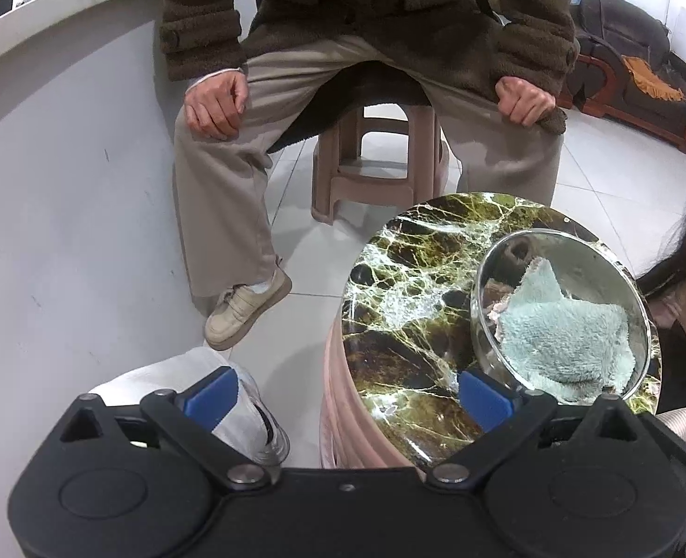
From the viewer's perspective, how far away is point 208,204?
626 mm

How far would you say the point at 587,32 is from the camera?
3.625 ft

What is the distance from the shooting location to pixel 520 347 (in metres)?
0.187

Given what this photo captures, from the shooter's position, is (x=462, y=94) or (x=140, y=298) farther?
(x=140, y=298)

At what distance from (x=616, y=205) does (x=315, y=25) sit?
3.896ft

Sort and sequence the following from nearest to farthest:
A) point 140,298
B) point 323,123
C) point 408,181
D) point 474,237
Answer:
point 474,237 < point 140,298 < point 323,123 < point 408,181

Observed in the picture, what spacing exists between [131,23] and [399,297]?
638mm

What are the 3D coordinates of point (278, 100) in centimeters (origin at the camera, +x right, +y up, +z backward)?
(-12.0, 33.1, -57.4)

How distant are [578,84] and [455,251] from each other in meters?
1.799

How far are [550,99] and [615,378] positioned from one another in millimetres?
408

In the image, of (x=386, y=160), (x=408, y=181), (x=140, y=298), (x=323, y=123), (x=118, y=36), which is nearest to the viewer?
(x=118, y=36)

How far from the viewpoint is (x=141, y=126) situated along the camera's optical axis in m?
0.511

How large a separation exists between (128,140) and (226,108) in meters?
0.190

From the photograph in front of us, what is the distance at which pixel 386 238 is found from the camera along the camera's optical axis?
12.00 inches

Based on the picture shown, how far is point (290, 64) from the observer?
54.5 cm

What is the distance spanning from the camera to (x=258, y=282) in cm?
84.1

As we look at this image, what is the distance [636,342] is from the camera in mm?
159

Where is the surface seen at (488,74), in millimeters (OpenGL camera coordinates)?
(222, 315, -432)

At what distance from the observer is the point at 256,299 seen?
2.775 ft

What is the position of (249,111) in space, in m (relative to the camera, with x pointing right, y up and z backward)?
(-0.166, 0.296, -0.548)

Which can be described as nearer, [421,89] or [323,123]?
[421,89]

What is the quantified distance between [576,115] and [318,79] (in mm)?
1592
